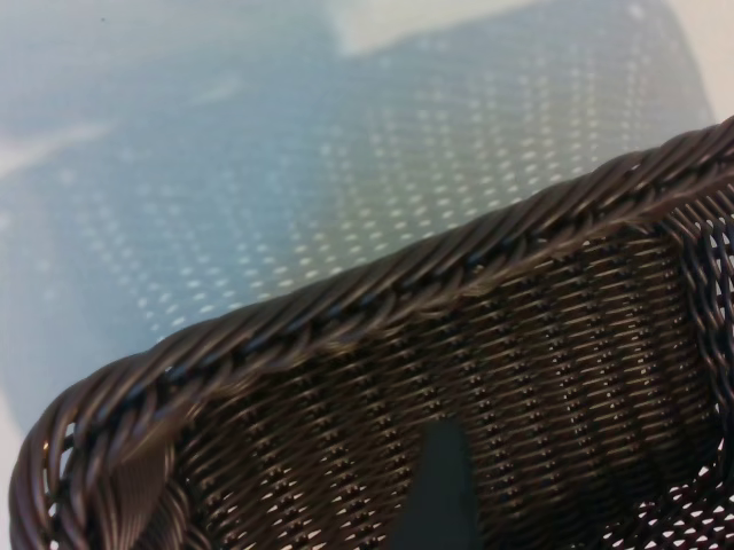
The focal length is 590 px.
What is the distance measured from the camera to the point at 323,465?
25.2 cm

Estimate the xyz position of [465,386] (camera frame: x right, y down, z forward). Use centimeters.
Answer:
(4.0, 5.6, 26.3)

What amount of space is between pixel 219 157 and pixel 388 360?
115 millimetres

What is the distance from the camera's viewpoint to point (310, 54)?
0.260 m

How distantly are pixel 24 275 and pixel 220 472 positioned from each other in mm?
113

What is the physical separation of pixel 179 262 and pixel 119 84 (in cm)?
7.8

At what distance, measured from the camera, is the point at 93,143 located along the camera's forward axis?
241 mm

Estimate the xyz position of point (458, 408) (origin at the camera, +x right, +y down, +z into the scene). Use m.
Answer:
(0.037, 0.066, 0.262)

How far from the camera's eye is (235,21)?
25.2 cm

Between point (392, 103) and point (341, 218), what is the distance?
0.056m

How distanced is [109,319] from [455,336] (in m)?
0.148

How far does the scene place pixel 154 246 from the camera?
0.250 metres

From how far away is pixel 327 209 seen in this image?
266 mm

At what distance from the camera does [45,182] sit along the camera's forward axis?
0.236 m

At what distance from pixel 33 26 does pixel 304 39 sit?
0.107 metres

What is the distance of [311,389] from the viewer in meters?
0.250

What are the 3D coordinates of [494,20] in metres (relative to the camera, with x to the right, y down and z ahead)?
(0.054, -0.107, 0.265)

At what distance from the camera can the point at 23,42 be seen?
23.7 cm
